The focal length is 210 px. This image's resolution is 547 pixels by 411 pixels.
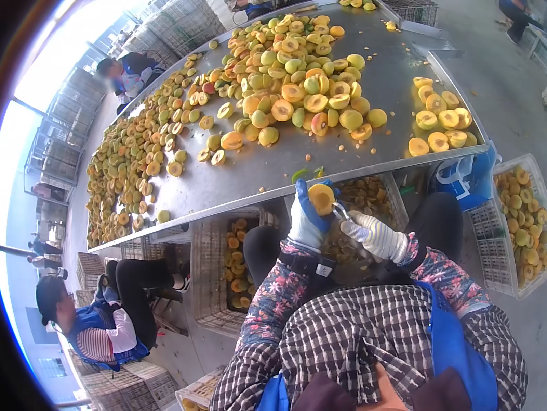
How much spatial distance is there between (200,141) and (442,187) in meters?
0.910

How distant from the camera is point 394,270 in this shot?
42.1 centimetres

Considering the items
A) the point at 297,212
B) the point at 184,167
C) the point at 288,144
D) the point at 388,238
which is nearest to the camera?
the point at 388,238

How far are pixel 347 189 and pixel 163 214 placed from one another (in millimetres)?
703

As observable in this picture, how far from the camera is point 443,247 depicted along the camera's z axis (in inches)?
14.38

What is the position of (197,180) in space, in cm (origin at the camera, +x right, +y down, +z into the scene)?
(-28.0, -9.1, 72.8)

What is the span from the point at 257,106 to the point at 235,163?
7.75 inches

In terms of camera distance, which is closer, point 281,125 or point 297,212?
point 297,212

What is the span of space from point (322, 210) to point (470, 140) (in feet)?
1.527

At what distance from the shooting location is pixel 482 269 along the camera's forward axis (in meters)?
0.557

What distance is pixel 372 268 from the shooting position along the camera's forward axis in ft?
1.647

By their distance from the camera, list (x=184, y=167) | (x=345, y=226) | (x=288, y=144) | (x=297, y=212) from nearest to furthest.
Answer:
(x=345, y=226)
(x=297, y=212)
(x=288, y=144)
(x=184, y=167)

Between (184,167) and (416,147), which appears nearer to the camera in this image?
(416,147)

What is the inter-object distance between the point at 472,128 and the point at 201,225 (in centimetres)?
107.2

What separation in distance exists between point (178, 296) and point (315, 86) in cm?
133.1

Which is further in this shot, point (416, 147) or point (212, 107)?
point (212, 107)

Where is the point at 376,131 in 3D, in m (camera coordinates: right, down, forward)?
(0.279, -0.212, 0.511)

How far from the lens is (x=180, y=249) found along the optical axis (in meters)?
1.234

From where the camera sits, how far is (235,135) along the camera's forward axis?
62.6cm

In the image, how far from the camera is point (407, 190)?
0.780m

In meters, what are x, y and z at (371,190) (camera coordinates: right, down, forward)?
(0.352, -0.058, 0.697)

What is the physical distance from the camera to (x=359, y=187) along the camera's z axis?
28.23 inches

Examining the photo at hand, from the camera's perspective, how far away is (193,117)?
2.686ft
